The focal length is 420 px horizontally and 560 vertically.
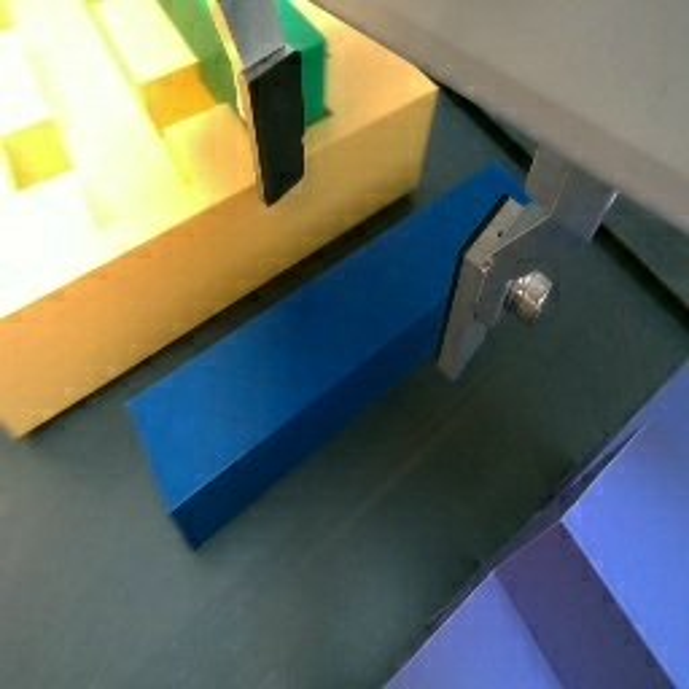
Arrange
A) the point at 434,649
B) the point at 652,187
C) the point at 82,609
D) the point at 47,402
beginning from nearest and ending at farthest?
the point at 652,187 < the point at 434,649 < the point at 82,609 < the point at 47,402

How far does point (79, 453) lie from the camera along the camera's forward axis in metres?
0.179

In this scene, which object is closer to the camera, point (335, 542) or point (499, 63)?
point (499, 63)

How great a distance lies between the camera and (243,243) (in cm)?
19.5

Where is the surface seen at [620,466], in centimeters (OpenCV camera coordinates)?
(5.6, 1.8, 8.2)

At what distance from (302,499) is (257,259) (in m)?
0.089

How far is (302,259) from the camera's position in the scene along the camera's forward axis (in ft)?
0.765

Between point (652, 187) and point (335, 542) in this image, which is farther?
point (335, 542)

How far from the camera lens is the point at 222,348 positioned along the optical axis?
6.39 inches

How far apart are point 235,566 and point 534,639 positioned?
0.109 meters

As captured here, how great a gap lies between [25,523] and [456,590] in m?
0.172

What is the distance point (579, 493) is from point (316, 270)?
0.547 ft

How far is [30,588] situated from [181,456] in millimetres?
74

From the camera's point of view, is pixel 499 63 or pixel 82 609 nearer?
pixel 499 63

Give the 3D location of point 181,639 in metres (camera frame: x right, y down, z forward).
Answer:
(-0.057, 0.081, 0.152)

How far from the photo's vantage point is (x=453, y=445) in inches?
7.56

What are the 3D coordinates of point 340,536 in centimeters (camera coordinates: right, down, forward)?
(0.1, 5.9, 17.1)

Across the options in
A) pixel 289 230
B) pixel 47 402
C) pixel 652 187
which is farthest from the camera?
pixel 289 230

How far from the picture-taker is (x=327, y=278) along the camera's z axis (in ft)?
0.592

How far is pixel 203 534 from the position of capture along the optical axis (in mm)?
161

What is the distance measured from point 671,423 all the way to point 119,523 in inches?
7.73

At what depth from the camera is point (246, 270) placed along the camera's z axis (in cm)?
20.7

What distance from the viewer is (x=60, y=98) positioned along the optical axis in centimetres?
20.5
